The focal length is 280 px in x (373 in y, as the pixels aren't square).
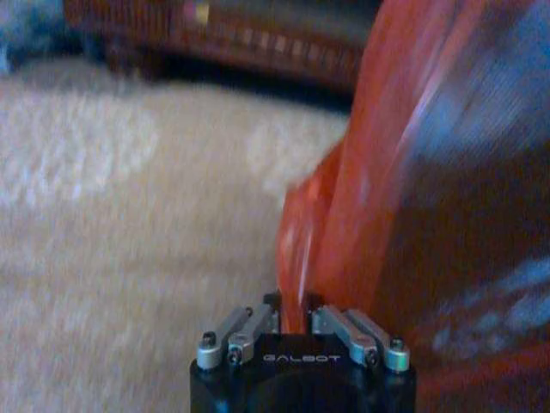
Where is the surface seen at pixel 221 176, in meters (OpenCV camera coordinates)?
(-0.103, -0.043, 0.494)

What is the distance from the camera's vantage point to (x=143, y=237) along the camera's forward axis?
14.47 inches

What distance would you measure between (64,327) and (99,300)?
34mm

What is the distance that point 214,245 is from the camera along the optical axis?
380 millimetres

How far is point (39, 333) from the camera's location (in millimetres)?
261

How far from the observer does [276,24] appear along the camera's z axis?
65.0 centimetres

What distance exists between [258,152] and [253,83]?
0.358 metres

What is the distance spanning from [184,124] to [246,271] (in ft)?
1.173

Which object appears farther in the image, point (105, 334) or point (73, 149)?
point (73, 149)

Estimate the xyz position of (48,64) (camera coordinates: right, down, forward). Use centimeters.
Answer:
(-58.1, -27.4, 69.8)

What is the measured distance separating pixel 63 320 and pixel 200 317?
132mm

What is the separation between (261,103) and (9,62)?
578 mm

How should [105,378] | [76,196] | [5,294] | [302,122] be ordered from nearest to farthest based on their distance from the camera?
1. [105,378]
2. [5,294]
3. [76,196]
4. [302,122]

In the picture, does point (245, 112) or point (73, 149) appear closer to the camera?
point (73, 149)

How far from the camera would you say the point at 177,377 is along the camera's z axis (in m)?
0.257

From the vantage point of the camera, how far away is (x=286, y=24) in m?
0.651

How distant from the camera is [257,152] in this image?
22.67 inches

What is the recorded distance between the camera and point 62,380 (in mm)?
239

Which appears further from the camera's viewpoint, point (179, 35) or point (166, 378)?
point (179, 35)

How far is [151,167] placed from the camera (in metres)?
0.476

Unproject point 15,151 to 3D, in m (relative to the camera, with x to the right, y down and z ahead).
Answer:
(-0.417, -0.068, 0.439)

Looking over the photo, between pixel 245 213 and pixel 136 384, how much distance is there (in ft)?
0.762

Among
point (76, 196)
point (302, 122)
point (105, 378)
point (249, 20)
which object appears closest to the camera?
point (105, 378)
